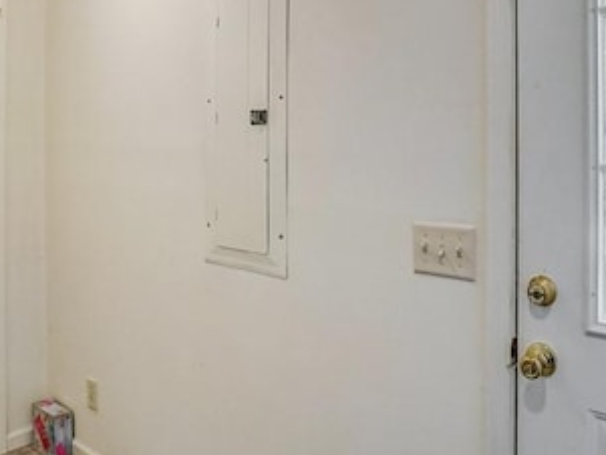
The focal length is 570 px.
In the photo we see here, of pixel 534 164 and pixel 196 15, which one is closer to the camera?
pixel 534 164

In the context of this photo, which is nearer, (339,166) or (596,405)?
(596,405)

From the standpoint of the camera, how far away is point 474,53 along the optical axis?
120 cm

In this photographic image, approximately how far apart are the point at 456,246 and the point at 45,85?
2.29 meters

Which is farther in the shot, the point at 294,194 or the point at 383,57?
the point at 294,194

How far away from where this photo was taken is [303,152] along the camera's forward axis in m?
1.65

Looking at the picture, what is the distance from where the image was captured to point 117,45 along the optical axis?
238 centimetres

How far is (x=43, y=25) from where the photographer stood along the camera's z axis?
2.82m

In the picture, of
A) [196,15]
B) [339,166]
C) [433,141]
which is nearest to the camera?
[433,141]

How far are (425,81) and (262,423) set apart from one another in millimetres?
1159

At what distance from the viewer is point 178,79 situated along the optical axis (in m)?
2.09

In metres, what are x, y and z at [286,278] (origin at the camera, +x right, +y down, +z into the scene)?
(-0.03, 0.14, 1.74)

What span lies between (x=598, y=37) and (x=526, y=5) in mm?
169

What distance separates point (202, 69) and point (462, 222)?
1.11m

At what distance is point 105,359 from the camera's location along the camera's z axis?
2595 millimetres

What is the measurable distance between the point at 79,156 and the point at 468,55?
1.94 metres

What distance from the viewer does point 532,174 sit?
1.13m

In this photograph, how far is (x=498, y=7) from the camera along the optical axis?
1129 millimetres

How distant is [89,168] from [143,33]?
0.66 meters

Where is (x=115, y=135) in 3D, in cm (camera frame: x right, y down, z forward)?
(-71, -38, 243)

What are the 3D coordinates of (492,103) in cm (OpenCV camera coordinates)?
(41, -27, 116)

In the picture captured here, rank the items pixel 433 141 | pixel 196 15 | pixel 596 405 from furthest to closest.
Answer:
1. pixel 196 15
2. pixel 433 141
3. pixel 596 405

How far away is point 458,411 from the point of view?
1336mm
